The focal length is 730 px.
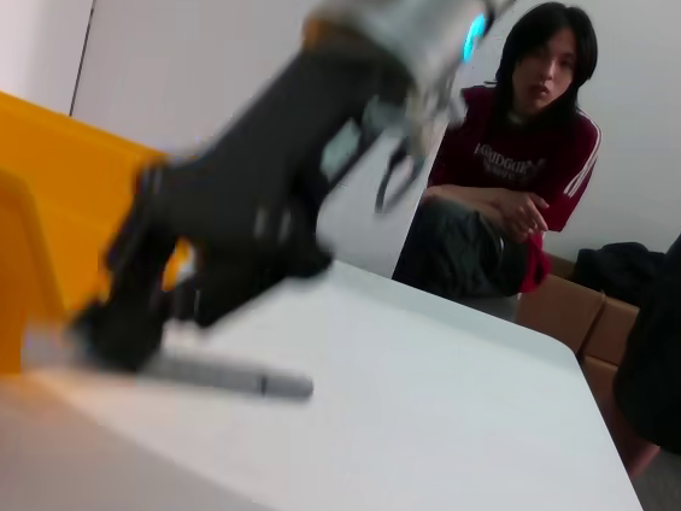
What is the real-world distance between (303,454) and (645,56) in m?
2.602

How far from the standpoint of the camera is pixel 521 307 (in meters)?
2.577

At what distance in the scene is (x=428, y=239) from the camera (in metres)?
1.745

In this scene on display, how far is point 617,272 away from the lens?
2.674m

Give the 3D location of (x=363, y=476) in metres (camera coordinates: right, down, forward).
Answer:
(0.013, 0.128, 0.426)

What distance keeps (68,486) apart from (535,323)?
94.19 inches

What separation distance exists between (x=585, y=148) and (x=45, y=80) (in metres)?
1.424

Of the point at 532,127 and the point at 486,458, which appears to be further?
the point at 532,127

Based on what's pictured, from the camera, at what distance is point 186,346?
0.503 metres

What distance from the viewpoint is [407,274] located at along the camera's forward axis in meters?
1.785

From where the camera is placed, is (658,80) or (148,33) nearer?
(148,33)

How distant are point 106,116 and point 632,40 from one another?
2.300m

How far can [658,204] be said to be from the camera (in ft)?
9.152

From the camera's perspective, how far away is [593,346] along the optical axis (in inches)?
102.22

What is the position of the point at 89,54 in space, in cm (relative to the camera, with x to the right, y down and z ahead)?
(-27.3, -21.9, 79.8)

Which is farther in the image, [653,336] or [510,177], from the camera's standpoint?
[510,177]

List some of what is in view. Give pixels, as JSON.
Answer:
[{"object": "seated person", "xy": [505, 192]}]

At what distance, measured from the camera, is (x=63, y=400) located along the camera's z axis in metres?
0.401
